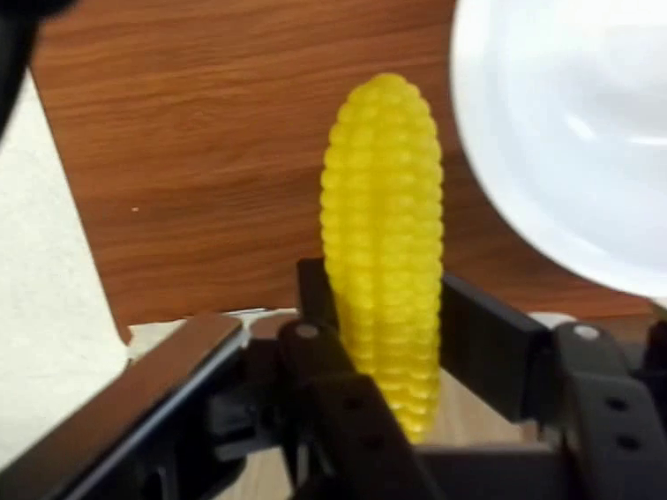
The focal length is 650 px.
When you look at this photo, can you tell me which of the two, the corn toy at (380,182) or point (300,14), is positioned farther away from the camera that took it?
Point (300,14).
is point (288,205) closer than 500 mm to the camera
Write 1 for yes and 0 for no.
1
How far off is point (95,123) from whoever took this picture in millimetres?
331 mm.
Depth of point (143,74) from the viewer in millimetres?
318 mm.
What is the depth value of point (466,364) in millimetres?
146 mm.
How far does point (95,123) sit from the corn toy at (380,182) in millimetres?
233 mm.
